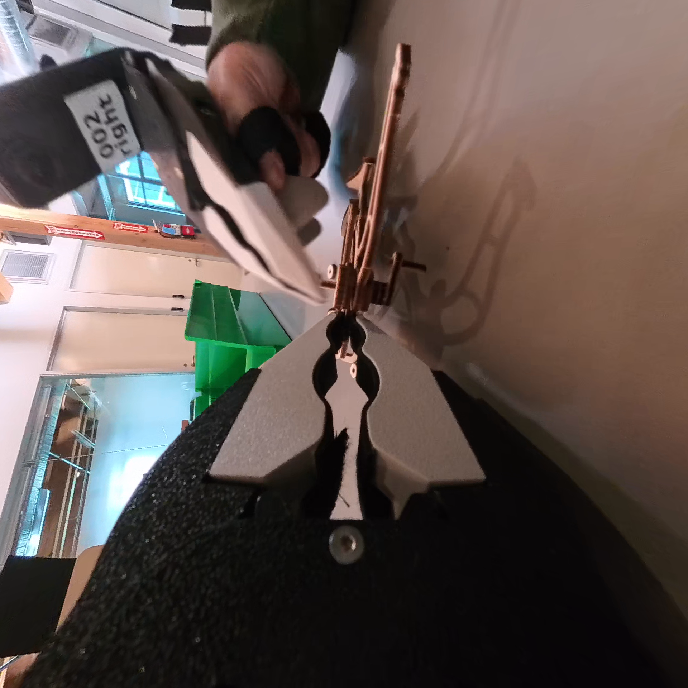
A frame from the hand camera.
Let me know the depth of the surface at (579,97).
The camera is 7.5 cm from the surface at (579,97).
Let me know the depth of the surface at (339,164).
The camera is 20.9 cm from the surface at (339,164).
Let me know the depth of the surface at (208,161).
The camera is 14.2 cm from the surface at (208,161).
Let me know the depth of the surface at (658,594).
The camera is 6.1 cm from the surface at (658,594).
Let me know the depth of the surface at (76,259).
The camera is 405.2 cm from the surface at (76,259).
